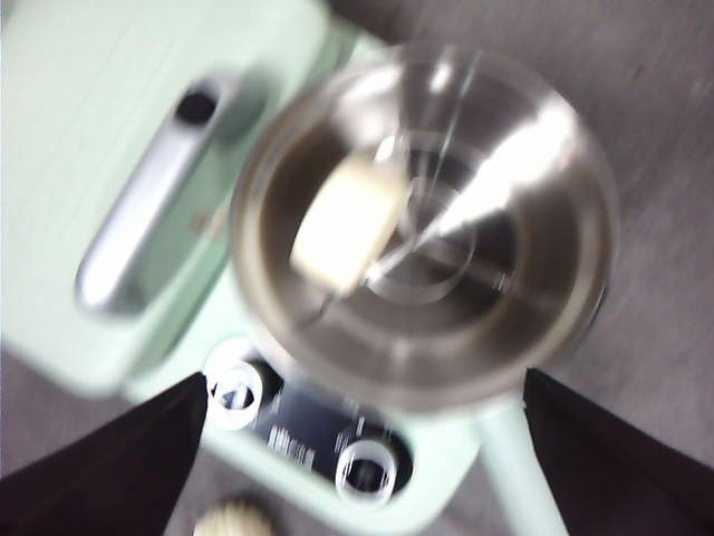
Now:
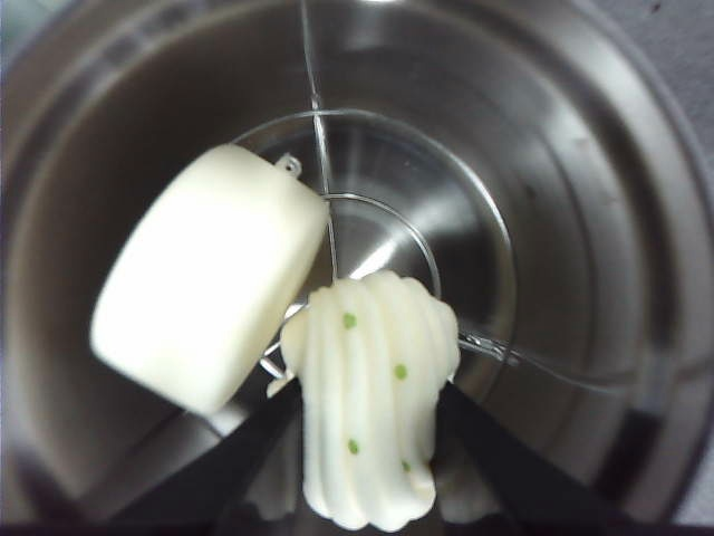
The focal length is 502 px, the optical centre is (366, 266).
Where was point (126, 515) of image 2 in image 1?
on the gripper
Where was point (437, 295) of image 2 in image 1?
[474, 257]
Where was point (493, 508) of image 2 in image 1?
on the gripper
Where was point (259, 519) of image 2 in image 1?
on the gripper
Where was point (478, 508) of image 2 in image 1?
on the gripper
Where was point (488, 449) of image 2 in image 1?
on the gripper
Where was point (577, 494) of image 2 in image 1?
on the gripper
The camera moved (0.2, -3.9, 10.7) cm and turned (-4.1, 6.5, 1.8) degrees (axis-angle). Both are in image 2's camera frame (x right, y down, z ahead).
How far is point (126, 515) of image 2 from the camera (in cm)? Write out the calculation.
Match in image 1: it moves with the camera, so can't triangulate
Depth ≈ 6.8 cm
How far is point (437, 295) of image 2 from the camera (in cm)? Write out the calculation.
Match in image 1: (474, 257)
Lens distortion: small
Corrected for the turn = (474, 257) rotated by (4.1, -6.5, -1.8) degrees = (415, 219)
Parallax in y = 219 - 295 = -76 px
Pixels from centre = 219 - 266 = -47 px
Depth = (focal length * move down - pixels from centre * move ahead) / parallax = (502 * (-3.9) - (-47) * 10.7) / (-76) = (-1957.8 - (-502.9)) / (-76) = -1454.9 / (-76) = 19.1 cm
